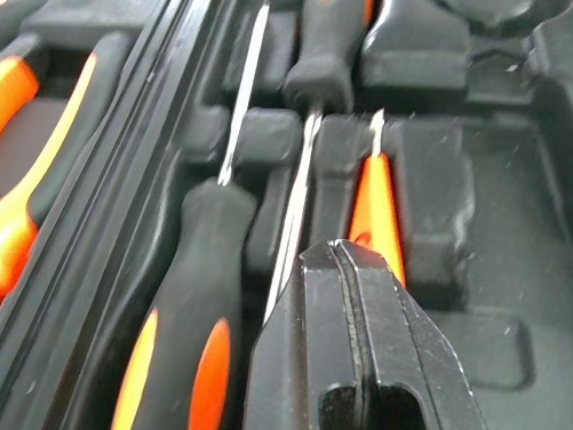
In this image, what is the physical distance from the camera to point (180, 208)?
12.4 centimetres

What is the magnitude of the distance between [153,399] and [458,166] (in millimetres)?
93

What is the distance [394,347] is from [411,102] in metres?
0.107

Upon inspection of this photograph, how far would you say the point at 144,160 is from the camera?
0.124 meters

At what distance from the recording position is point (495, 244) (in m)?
0.125

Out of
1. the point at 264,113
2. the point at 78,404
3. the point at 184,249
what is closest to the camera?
the point at 78,404

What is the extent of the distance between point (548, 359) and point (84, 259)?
0.114 metres

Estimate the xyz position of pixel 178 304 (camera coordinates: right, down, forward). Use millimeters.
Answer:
(-24, 20, 101)

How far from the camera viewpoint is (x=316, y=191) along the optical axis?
124 millimetres

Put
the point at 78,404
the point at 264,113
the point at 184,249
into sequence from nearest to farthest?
the point at 78,404 → the point at 184,249 → the point at 264,113

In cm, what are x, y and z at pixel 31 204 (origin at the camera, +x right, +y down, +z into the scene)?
(-6.7, -0.3, 11.9)

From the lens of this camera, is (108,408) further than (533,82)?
No

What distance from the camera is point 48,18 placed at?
0.566 ft

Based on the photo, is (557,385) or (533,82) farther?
(533,82)

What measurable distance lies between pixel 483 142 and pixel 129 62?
0.117 meters

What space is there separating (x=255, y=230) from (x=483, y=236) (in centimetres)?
6.4

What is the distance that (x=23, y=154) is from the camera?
0.460ft

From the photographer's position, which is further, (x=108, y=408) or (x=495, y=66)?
(x=495, y=66)

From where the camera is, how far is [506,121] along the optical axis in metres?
0.150

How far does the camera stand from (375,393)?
6.0cm

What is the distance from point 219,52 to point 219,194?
65 millimetres

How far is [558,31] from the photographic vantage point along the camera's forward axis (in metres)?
0.151

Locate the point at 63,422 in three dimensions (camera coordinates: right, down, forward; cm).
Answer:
(-4.5, 4.2, 9.1)
